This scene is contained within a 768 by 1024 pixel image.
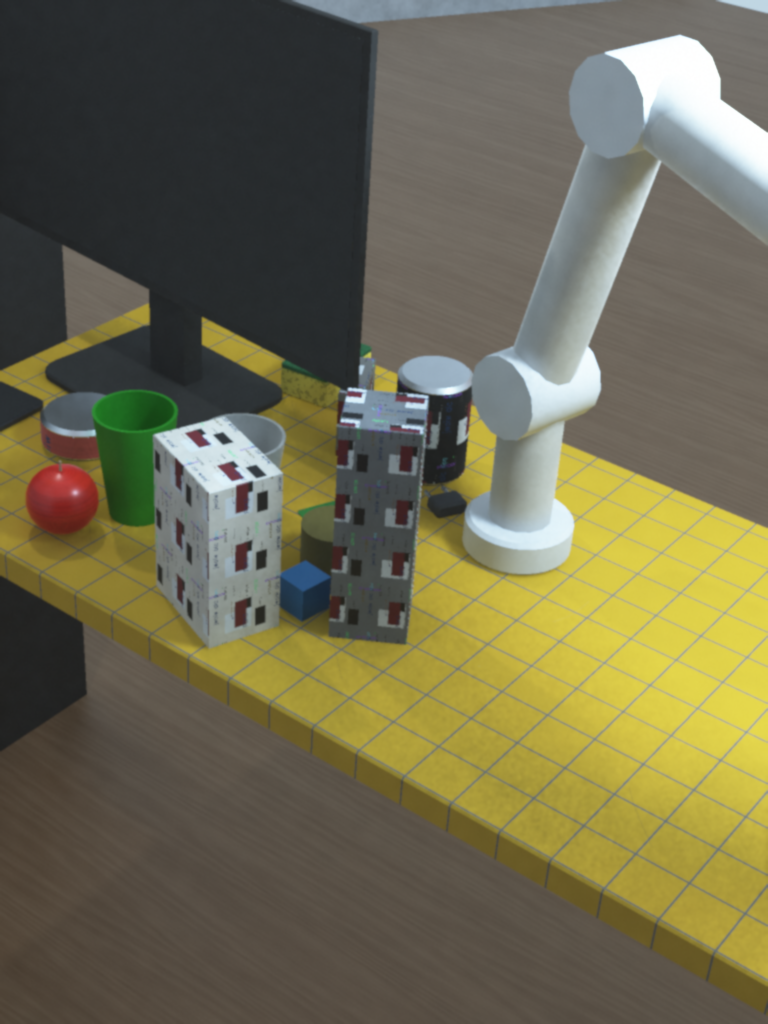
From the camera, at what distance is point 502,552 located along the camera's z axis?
4.874ft

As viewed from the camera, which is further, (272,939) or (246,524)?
(272,939)

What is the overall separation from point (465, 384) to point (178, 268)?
32.0cm

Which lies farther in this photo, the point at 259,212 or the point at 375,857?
the point at 375,857

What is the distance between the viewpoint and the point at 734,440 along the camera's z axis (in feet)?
10.67

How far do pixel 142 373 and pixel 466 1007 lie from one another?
893 mm

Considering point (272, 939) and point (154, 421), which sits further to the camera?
point (272, 939)

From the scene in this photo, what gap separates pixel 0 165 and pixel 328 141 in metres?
0.53

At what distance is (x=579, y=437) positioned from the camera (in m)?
3.23

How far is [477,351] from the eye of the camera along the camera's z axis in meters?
3.50

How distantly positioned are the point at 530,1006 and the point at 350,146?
1.15m

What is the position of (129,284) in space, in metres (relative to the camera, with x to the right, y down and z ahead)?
(-0.571, -0.511, 3.677)

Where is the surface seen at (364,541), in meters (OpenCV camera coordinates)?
(-0.016, 0.024, 1.349)

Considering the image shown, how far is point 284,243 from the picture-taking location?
1523 mm

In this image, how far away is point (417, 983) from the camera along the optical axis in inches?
81.40

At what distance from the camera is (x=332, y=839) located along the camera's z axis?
2270 millimetres

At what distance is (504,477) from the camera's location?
1473 mm
